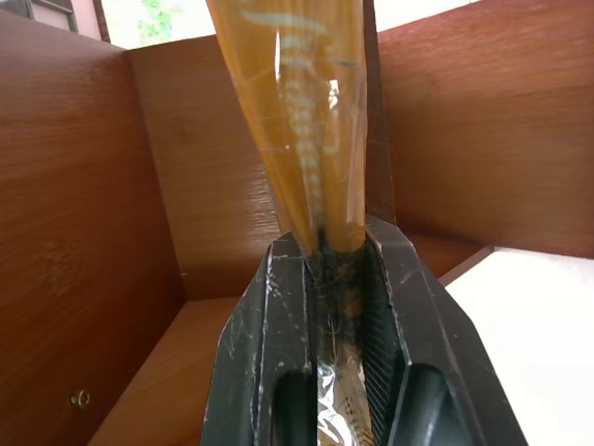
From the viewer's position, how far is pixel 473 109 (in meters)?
0.28

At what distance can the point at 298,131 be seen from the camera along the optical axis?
6.3 centimetres

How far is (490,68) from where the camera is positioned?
0.26 meters

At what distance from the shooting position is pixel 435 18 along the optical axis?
275 mm

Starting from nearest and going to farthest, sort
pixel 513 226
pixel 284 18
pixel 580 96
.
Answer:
pixel 284 18 → pixel 580 96 → pixel 513 226

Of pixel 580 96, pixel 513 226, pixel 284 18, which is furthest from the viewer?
pixel 513 226

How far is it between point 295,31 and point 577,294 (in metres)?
0.29

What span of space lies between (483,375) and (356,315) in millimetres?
25

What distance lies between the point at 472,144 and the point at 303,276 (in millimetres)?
254

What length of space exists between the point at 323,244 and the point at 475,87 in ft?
0.81

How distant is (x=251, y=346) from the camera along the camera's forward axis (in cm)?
6.2

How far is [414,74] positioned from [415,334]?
0.28m

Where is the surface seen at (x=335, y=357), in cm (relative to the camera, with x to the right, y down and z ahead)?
(0.8, 2.7, 8.2)

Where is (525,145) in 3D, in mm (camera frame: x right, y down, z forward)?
(144, -49, 257)

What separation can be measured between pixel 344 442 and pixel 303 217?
0.06m

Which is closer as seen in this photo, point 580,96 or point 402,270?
point 402,270

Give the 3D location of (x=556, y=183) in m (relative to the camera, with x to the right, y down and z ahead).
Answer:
(0.159, -0.025, 0.250)

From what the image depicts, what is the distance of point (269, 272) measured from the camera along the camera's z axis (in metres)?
0.07

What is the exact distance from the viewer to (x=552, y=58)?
0.758 ft

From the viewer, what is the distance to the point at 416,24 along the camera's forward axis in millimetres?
288

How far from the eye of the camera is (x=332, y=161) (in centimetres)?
6.5

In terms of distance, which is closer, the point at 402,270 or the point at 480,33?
the point at 402,270

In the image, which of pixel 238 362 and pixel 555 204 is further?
pixel 555 204
